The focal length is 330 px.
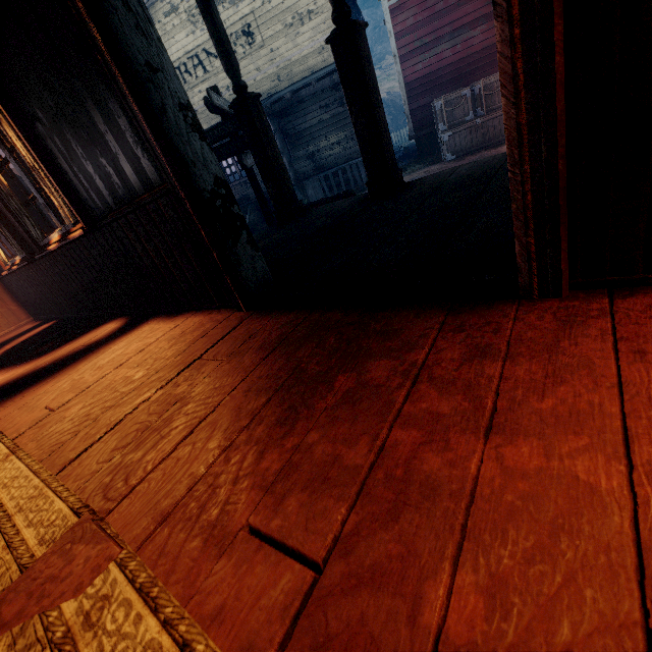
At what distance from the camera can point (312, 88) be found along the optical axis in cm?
1077

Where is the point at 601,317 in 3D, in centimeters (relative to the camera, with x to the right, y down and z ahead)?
(81, -3, 96)

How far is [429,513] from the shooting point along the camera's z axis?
0.67 m

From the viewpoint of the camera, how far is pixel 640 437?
25.5 inches

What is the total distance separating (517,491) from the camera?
25.4 inches

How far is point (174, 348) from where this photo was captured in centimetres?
201

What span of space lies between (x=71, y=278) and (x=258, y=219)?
1038 centimetres

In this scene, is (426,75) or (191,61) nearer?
(426,75)

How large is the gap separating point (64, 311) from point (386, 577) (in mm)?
5504

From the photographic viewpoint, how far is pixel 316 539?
70cm

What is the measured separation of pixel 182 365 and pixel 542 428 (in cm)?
162

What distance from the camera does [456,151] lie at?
1039 cm

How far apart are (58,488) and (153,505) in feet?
1.64

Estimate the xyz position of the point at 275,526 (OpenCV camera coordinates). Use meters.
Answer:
(-0.12, 0.47, 0.77)

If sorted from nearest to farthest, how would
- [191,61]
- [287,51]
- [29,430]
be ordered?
[29,430] → [287,51] → [191,61]

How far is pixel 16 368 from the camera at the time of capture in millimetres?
3088

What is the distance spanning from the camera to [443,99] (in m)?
9.84

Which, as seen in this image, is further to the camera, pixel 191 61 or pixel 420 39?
pixel 191 61

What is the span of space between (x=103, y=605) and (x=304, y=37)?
51.2 ft

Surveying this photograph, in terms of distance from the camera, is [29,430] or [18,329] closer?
[29,430]

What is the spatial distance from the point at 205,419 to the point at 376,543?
82 centimetres

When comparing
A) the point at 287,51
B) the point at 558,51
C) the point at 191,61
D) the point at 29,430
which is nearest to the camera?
the point at 558,51

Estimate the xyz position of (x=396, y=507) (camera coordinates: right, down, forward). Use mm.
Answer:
(152, 391, 701)
